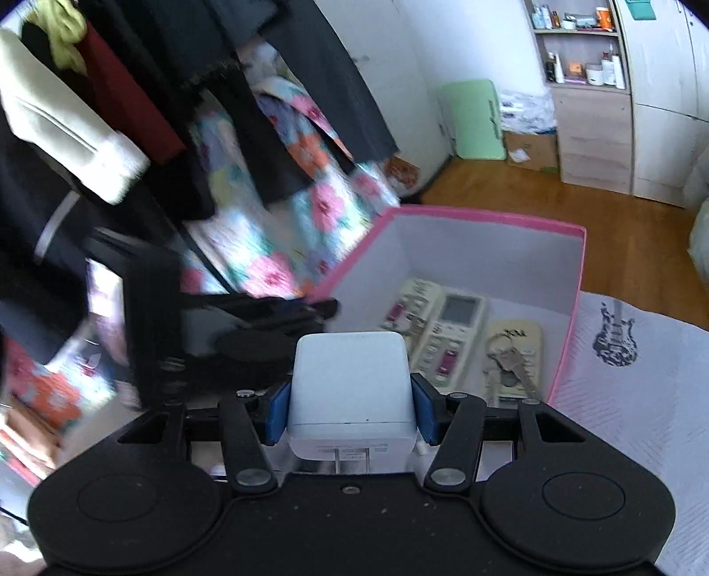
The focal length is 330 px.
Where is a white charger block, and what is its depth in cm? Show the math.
Position in the image: (352, 390)
Edges: (290, 404), (413, 401)
Size in pixels = √((413 − 290)² + (404 − 401)²) = 123 px
Physical size ≈ 4.5 cm
Distance from the camera = focal length × physical size / size in pixels = 330 × 4.5 / 123 = 12.1 cm
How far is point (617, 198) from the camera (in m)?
1.30
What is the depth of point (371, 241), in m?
0.33
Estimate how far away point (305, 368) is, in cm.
12.6
